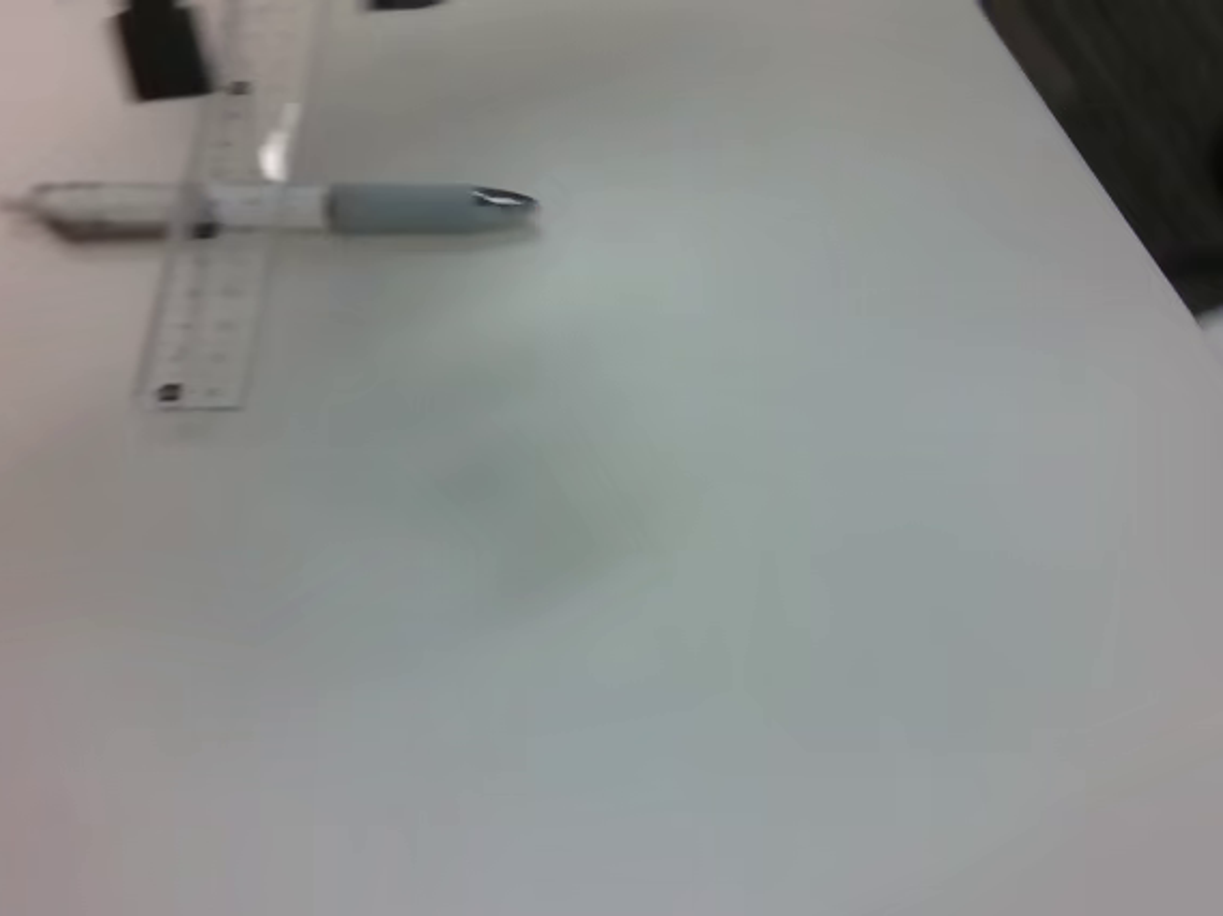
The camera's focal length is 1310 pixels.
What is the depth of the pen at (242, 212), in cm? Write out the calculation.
Actual span: about 14.7 cm
Edge pixels: (18, 212), (534, 212)
Span in pixels = 534 - 18 = 516 px
Distance from the camera = focal length * actual span / span in pixels = 1310 * 14.7 / 516 = 37.3 cm
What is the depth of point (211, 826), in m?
0.307
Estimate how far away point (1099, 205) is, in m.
0.333
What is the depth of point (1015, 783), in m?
0.289
